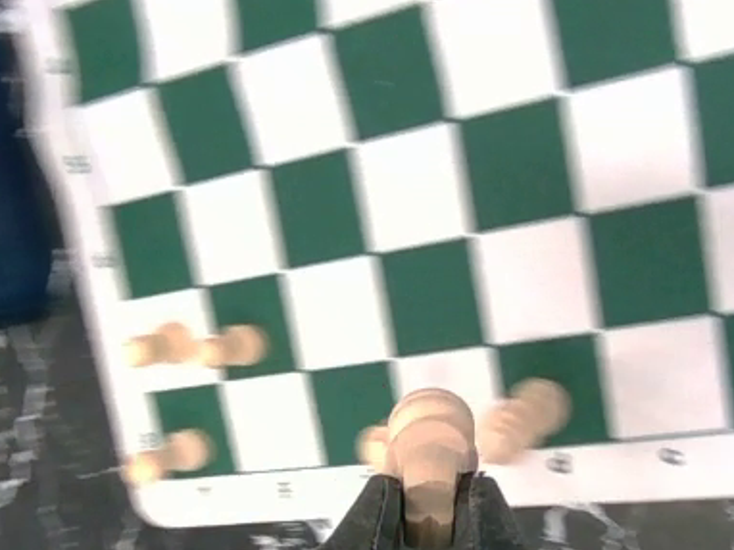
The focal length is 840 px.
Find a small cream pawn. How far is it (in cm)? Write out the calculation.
Pixel: (183, 454)
Opposite edges: (125, 468), (208, 444)
Size in pixels = sqrt((208 - 125)^2 + (468 - 444)^2) = 86 px
Physical size ≈ 3.2 cm
Distance = focal length * physical size / size in pixels = 840 * 3.2 / 86 = 31.3 cm
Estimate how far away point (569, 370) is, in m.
0.273
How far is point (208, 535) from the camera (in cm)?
34.1
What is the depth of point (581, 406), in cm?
27.5
